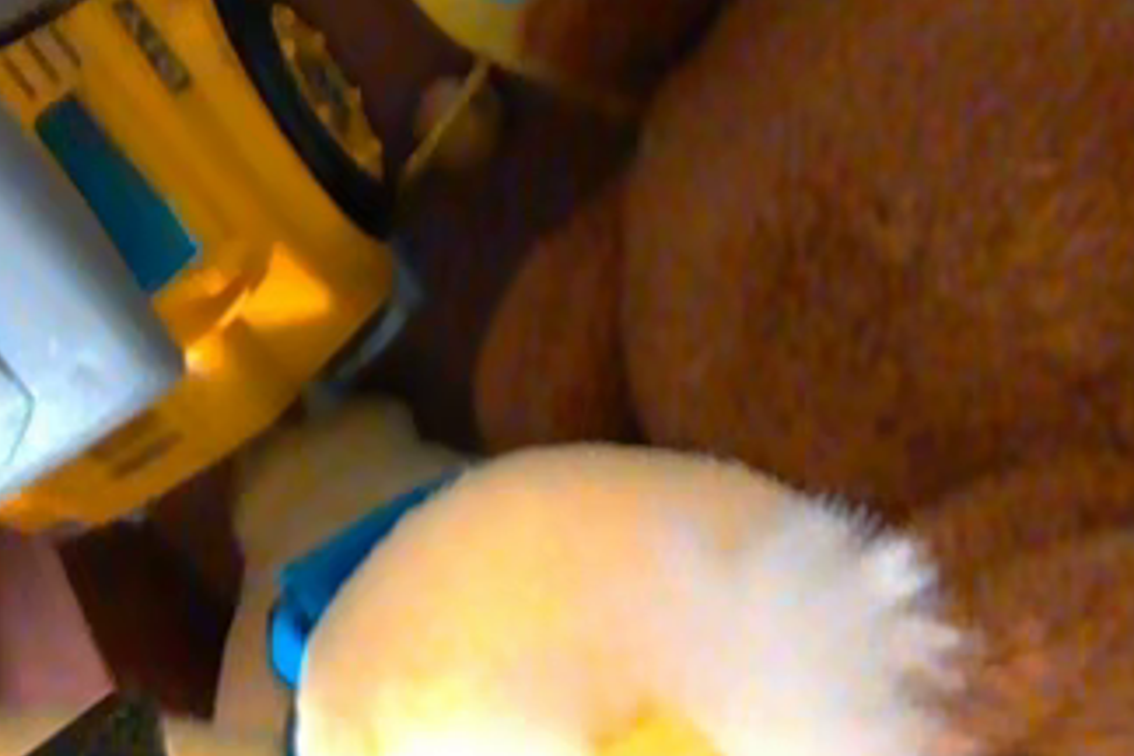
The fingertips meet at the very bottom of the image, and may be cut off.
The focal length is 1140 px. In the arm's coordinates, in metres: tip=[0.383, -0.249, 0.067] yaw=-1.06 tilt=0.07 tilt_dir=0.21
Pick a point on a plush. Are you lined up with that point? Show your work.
Plush: at (1090, 250)
Where the gripper would land: (518, 742)
Error right in the picture ≈ 0.038 m
Error up in the picture ≈ 0.045 m
Picture right, in the arm's axes = (cos(yaw), sin(yaw)) = (cos(-1.06), sin(-1.06)) = (0.489, -0.872)
Picture up, in the arm's axes = (-sin(yaw), cos(yaw)) = (0.872, 0.489)
Move = error right * picture right + error up * picture up = 0.038 * (0.489, -0.872) + 0.045 * (0.872, 0.489) = (0.058, -0.011) m
New position = tip + move = (0.383, -0.249) + (0.058, -0.011) = (0.441, -0.260) m
Length of the move = sqrt(0.058^2 + (-0.011)^2) = 0.059 m
Lined up (within 0.02 m)? 0.059 >= 0.02, so no
